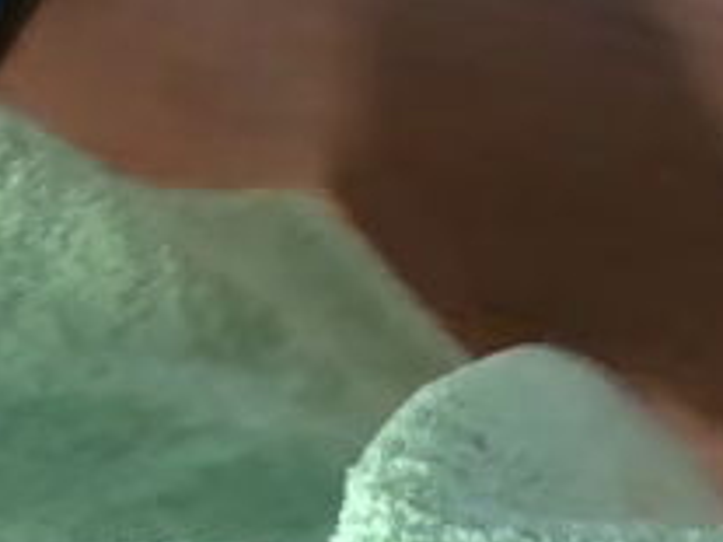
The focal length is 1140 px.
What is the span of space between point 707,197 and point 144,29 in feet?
0.772

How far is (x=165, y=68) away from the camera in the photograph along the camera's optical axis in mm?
463

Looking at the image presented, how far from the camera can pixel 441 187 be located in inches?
16.06

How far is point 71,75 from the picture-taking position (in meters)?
0.476

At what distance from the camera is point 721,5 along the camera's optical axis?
40.0 cm

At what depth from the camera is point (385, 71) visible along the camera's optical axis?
431 mm

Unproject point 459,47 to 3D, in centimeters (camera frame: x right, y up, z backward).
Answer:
(3.6, 8.1, -42.5)

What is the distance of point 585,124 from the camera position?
400 mm

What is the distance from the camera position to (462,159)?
409 mm

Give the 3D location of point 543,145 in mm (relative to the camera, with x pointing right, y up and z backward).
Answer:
(64, 43, -402)

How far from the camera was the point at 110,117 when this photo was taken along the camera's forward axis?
1.520ft

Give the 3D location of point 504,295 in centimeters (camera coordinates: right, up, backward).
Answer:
(4.9, -0.9, -38.6)

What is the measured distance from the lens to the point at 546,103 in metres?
0.407
